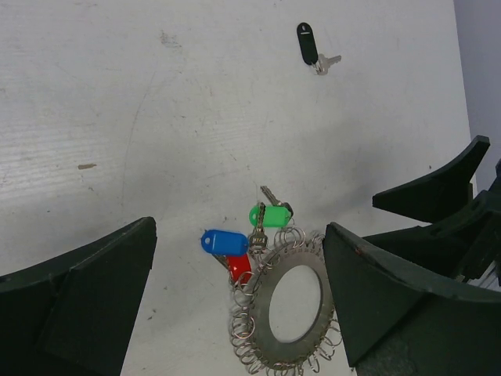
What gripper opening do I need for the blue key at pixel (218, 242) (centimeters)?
2.2 centimeters
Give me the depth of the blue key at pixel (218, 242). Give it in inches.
11.1 inches
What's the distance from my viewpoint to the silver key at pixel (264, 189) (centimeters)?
32.4 centimeters
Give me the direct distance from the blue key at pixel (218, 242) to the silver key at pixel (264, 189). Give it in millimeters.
78 millimeters
